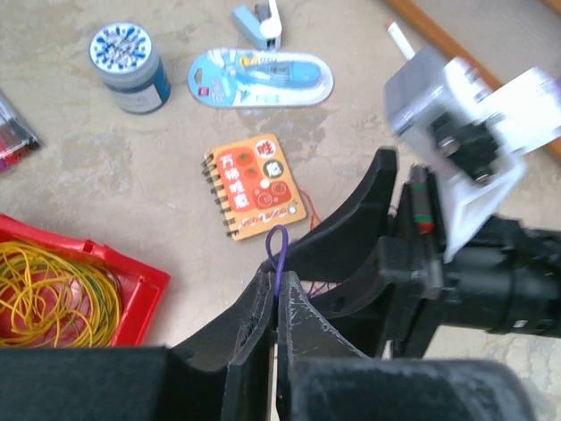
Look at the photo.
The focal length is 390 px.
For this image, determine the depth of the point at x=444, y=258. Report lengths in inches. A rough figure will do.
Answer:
6 inches
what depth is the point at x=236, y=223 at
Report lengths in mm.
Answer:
393 millimeters
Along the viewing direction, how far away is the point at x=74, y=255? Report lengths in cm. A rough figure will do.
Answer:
33 centimeters
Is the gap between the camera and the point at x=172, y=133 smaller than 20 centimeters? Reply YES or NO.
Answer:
NO
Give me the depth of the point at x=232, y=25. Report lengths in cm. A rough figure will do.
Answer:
48 centimeters
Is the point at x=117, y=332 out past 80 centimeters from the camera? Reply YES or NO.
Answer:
NO
